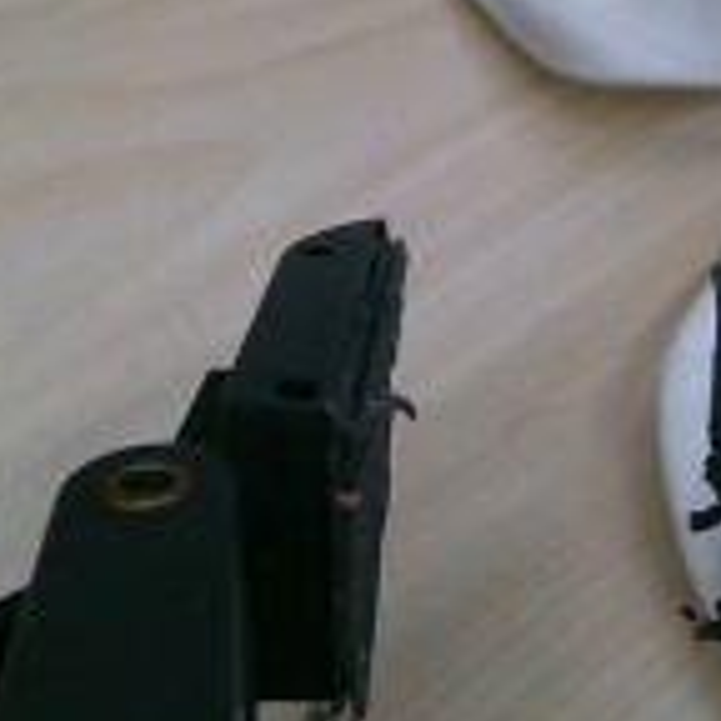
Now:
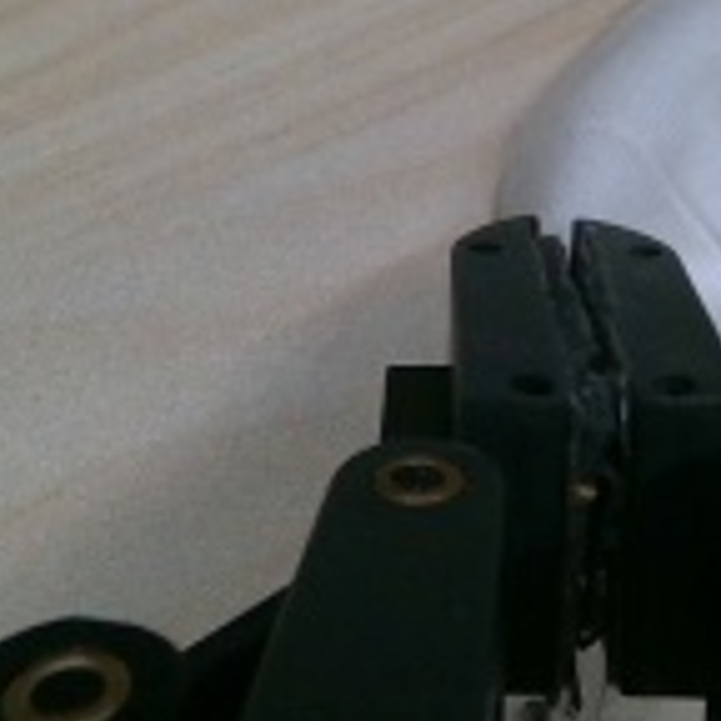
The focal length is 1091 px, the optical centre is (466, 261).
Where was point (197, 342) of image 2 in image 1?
[147, 101]
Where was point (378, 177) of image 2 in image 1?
[270, 13]
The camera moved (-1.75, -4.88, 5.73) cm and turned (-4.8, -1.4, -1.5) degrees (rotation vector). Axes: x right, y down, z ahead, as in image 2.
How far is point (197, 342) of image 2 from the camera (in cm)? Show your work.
In image 1: (147, 101)
Lens distortion: small
Corrected for the turn = (147, 101) rotated by (4.8, 1.4, 1.5) degrees = (176, 0)
Parallax in y = 0 − 342 = -342 px
Pixels from centre = 0 − 261 = -261 px
Depth = (focal length × move down − pixels from centre × move ahead) ÷ parallax = (1091 × (-4.88) − (-261) × 5.73) ÷ (-342) = (-5324.08 − (-1495.53)) ÷ (-342) = -3828.55 ÷ (-342) = 11.2 cm
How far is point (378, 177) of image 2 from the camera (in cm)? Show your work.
In image 1: (270, 13)
Lens distortion: small
Corrected for the turn = (270, 13) rotated by (4.8, 1.4, 1.5) degrees = (301, -89)
Parallax in y = -89 − 177 = -266 px
Pixels from centre = -89 − 261 = -350 px
Depth = (focal length × move down − pixels from centre × move ahead) ÷ parallax = (1091 × (-4.88) − (-350) × 5.73) ÷ (-266) = (-5324.08 − (-2005.5)) ÷ (-266) = -3318.58 ÷ (-266) = 12.5 cm
